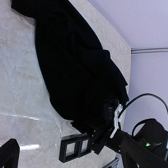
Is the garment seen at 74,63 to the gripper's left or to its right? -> right
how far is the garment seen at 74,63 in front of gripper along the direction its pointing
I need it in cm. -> about 25.6 cm
